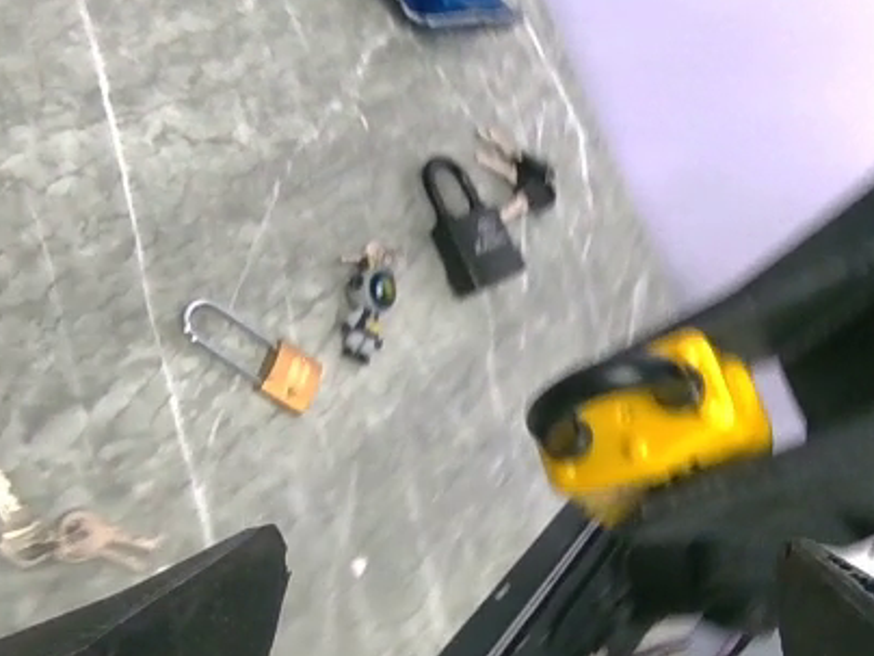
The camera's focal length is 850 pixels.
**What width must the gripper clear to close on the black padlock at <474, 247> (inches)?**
1.8 inches

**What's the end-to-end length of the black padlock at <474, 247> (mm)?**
93 millimeters

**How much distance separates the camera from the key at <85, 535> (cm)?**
34.4 centimeters

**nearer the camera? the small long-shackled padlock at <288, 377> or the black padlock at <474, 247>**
the small long-shackled padlock

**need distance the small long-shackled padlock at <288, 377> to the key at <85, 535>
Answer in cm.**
12.1 centimeters

